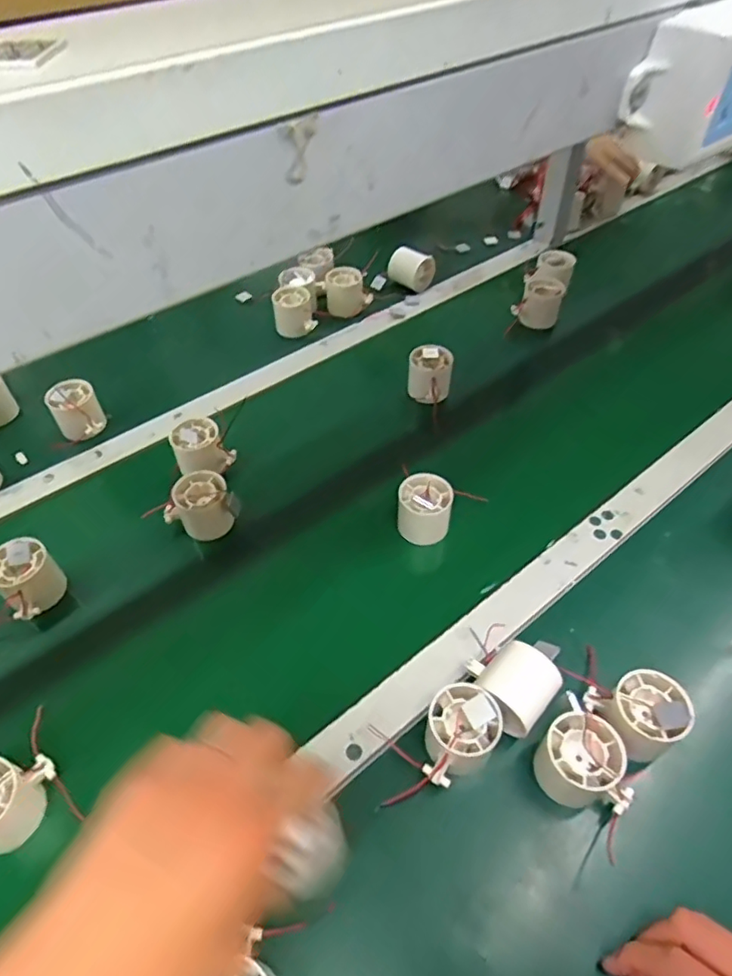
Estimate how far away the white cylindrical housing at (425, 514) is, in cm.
60.3
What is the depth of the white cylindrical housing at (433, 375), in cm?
74.4
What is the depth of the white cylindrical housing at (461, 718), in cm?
45.2
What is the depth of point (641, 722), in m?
0.431
